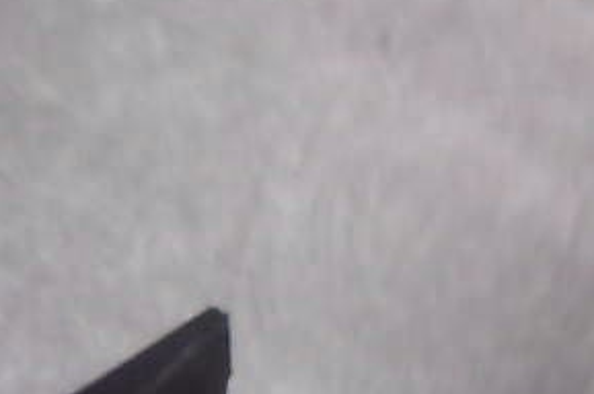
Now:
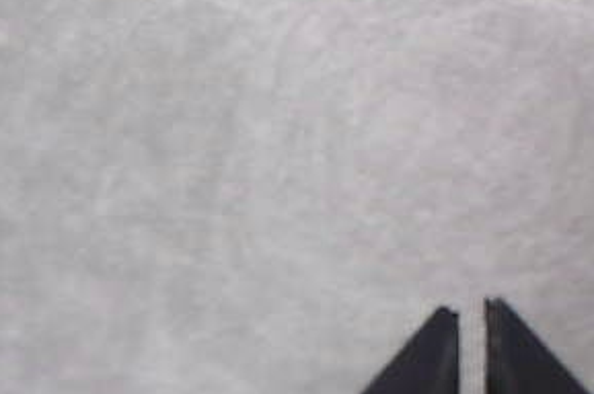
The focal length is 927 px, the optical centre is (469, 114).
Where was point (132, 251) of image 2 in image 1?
[161, 308]
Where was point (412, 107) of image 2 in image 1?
[427, 194]
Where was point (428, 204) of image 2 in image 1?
[437, 287]
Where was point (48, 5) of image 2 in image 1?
[94, 65]
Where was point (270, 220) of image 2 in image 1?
[290, 290]
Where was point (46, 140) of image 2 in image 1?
[86, 195]
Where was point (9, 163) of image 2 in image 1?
[50, 214]
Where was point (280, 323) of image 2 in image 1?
[295, 387]
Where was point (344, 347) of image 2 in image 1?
out of view
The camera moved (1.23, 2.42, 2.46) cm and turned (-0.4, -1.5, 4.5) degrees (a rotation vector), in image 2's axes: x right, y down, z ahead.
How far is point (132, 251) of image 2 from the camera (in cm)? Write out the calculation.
Match in image 1: (161, 308)
Lens distortion: small
Without the rotation = (161, 308) rotated by (0.4, 1.5, -4.5) degrees = (204, 322)
Shift in x = 204 - 132 = 72 px
Pixels from centre = 204 - 469 = -265 px
Depth = (focal length * move right - pixels from centre * move ahead) / shift = (927 * 1.23 - (-265) * 2.46) / 72 = (1140.21 - (-651.9)) / 72 = 1792.11 / 72 = 24.9 cm
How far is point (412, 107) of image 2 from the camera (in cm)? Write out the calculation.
Match in image 1: (427, 194)
Lens distortion: small
Without the rotation = (427, 194) rotated by (0.4, 1.5, -4.5) degrees = (457, 190)
Shift in y = 190 - 107 = 83 px
Pixels from centre = 190 - 114 = 76 px
Depth = (focal length * move down - pixels from centre * move ahead) / shift = (927 * 2.42 - 76 * 2.46) / 83 = (2243.34 - 186.96) / 83 = 2056.38 / 83 = 24.8 cm
